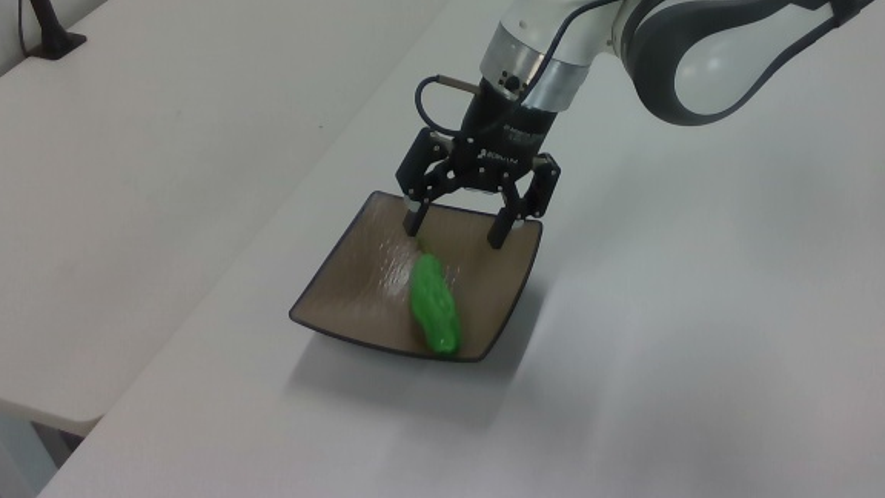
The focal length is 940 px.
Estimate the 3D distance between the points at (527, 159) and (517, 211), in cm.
7.9
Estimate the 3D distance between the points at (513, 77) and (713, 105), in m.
0.166
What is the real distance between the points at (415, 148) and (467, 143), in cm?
4.7
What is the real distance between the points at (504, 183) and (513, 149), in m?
0.052
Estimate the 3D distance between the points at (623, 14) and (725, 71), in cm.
11.4
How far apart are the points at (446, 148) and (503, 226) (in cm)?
11.5
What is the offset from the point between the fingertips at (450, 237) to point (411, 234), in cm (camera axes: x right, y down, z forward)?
-3.5, -0.6, -3.3
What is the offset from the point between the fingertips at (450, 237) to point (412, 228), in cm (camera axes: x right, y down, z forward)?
-3.4, -1.2, -3.5
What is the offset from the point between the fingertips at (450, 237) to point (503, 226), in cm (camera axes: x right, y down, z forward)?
5.0, -1.0, 0.4
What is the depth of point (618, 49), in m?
0.795
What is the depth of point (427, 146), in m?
0.814
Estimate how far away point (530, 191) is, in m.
0.904
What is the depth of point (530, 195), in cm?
90.7
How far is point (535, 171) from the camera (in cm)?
87.6
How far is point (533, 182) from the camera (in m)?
0.894
